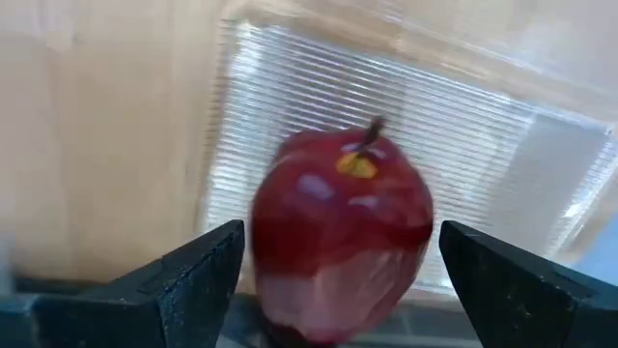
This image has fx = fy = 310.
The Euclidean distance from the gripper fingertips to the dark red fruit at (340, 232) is 0.8cm.
